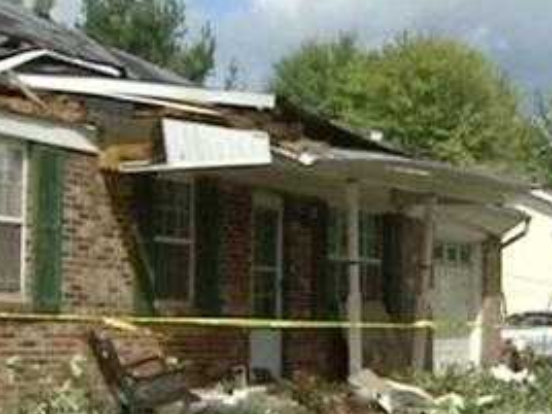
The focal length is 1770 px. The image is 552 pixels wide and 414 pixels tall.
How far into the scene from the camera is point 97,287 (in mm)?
15320

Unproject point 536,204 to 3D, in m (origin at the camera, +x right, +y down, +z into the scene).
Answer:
(6.18, -0.05, 41.90)

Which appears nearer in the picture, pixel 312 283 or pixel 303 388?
pixel 303 388

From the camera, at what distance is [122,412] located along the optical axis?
14485mm

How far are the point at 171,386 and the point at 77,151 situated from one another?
2128 mm

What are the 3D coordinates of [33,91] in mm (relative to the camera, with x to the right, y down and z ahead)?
(-1990, -948, 14746)

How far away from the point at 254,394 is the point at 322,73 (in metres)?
58.8

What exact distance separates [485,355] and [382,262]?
3.10m

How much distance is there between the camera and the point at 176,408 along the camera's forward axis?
48.0 ft

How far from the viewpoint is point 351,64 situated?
71.9 meters

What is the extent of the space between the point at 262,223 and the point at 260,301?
2.71 ft

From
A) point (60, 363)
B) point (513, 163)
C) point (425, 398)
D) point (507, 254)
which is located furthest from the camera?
point (513, 163)

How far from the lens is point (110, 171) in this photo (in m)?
15.5

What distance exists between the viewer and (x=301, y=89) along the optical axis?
73290 mm

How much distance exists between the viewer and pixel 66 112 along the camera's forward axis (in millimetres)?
14832

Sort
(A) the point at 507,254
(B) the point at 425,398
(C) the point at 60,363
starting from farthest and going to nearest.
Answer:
1. (A) the point at 507,254
2. (B) the point at 425,398
3. (C) the point at 60,363

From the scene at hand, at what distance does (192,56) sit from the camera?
4302cm

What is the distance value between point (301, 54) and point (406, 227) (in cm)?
5340

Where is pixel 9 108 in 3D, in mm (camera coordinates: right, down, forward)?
(-2091, -774, 14056)

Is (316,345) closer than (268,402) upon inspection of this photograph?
No

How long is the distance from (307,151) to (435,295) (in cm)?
722

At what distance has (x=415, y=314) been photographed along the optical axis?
862 inches
